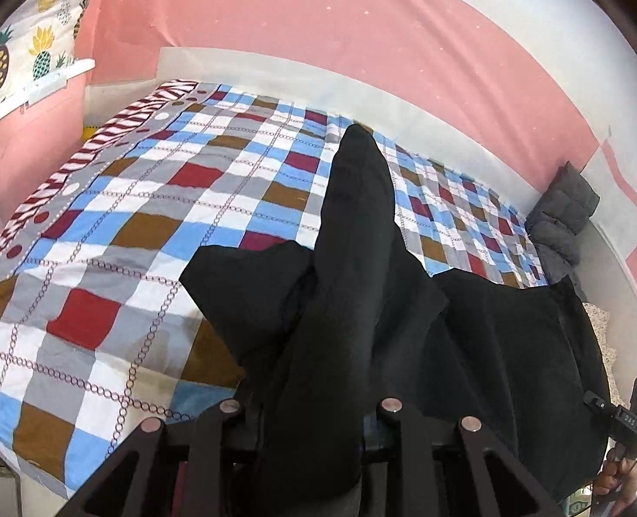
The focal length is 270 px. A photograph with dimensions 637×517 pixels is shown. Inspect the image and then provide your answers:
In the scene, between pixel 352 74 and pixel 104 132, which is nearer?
pixel 104 132

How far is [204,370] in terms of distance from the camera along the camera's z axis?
0.215 meters

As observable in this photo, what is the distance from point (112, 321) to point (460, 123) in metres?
1.033

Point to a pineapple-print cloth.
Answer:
(17,59)

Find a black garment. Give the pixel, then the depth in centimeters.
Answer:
(356,255), 13.7 centimeters

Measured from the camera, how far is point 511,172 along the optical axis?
0.841 meters

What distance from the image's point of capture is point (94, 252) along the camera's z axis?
0.236 metres

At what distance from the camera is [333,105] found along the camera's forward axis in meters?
0.758

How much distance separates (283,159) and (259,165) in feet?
0.224

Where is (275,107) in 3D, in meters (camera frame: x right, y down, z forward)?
(-0.120, -0.443, 0.686)

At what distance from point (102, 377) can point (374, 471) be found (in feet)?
0.761

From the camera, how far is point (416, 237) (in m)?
0.530

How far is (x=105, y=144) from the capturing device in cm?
37.6

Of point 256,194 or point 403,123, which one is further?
point 403,123

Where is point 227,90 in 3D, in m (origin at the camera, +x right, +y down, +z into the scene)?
(-0.270, -0.522, 0.667)

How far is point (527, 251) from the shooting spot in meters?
0.833

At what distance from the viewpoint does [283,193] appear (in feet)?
1.483

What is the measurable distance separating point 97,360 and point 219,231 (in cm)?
22.3

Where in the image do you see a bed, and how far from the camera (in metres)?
(95, 263), 0.228 metres

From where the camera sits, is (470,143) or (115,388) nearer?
(115,388)
